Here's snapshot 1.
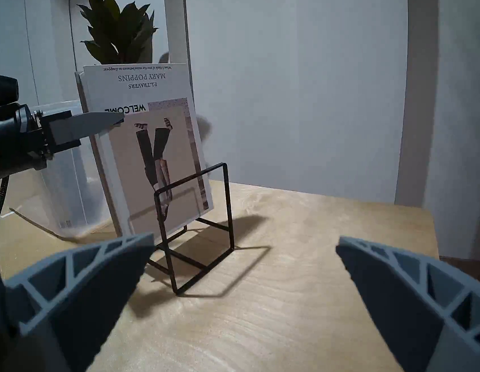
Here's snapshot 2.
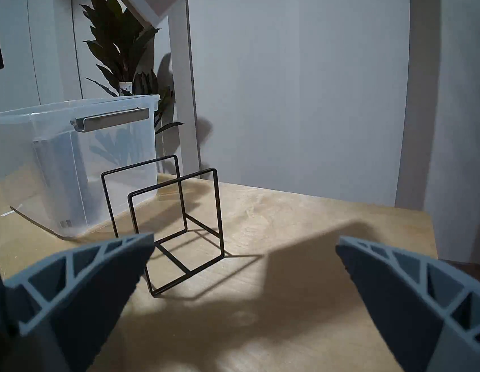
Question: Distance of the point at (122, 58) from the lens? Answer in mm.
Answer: 1502 millimeters

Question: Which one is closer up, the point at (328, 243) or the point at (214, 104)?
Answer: the point at (328, 243)

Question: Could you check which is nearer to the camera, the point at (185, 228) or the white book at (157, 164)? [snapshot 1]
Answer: the white book at (157, 164)

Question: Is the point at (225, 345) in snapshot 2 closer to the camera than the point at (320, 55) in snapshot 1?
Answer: yep

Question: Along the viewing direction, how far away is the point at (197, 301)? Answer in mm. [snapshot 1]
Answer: 337 millimeters

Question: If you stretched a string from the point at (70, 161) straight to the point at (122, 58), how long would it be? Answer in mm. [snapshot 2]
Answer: 1334 millimeters

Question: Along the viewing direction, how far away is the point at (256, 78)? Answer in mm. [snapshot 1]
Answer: 1590 millimeters

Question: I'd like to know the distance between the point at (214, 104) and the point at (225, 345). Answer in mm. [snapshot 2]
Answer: 1675 millimeters

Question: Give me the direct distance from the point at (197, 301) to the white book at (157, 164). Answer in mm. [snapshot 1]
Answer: 183 millimeters

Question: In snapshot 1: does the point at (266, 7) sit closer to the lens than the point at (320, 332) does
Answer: nope

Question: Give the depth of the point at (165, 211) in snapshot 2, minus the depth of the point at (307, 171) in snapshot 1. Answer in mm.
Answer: -887 millimeters

